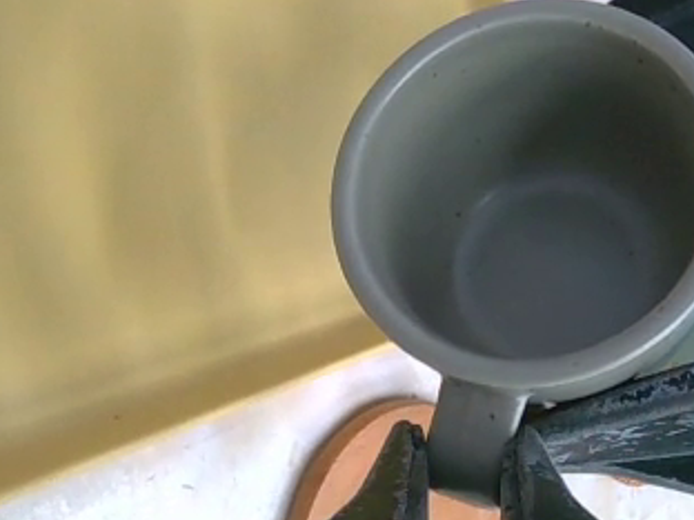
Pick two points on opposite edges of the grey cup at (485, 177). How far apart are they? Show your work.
Actual size ≈ 6.7 cm
Endpoints: (392, 66), (646, 367)
Apparent size = √((646 - 392)² + (367 - 66)²) = 394 px
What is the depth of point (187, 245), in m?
0.20
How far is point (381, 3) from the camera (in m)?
0.25
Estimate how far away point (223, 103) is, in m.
0.21
